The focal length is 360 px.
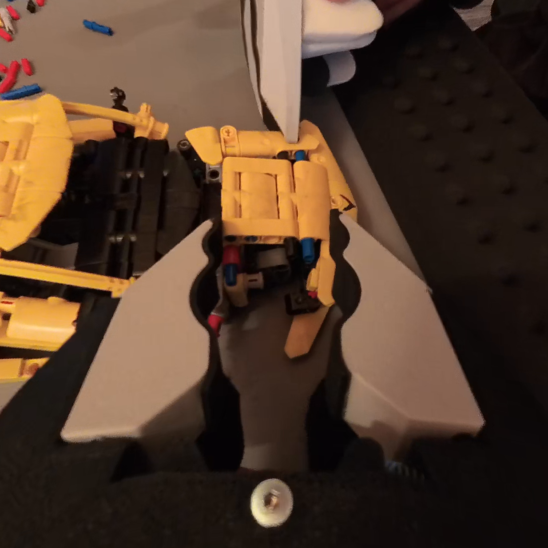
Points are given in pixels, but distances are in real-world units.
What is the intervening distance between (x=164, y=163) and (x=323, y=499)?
14.4 centimetres

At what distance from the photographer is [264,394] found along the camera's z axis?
6.13 inches

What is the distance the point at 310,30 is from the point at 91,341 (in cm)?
15.1

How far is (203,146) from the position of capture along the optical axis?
6.23 inches

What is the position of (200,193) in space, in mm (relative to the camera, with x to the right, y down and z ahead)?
(-33, -36, 157)

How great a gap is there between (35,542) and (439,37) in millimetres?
286

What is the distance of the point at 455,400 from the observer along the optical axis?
0.224 feet

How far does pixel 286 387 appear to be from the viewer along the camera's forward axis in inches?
6.16

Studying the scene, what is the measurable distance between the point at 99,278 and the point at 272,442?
9.2 centimetres

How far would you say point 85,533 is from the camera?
0.161 feet

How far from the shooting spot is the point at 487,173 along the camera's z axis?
17.5cm

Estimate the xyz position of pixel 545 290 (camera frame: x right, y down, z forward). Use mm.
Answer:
(115, 7, 150)

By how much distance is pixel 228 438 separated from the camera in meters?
0.149

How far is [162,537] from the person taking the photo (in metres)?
0.049

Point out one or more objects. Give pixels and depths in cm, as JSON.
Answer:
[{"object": "smaller yellow sub-assembly", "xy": [272, 196], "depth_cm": 15.0}, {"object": "grey desk", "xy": [149, 21], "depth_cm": 26.7}]
